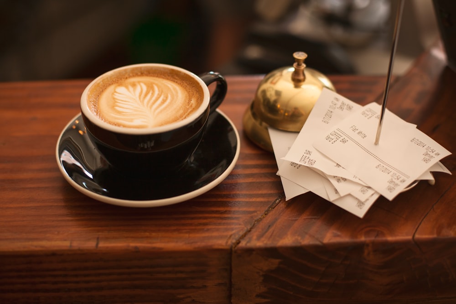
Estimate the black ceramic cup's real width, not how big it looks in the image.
Best guess: 3.5 inches.
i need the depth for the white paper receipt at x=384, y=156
Its depth is about 20.7 inches.
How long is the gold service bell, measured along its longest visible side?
It comes to about 3.2 inches.
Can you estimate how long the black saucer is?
Approximately 5.6 inches.
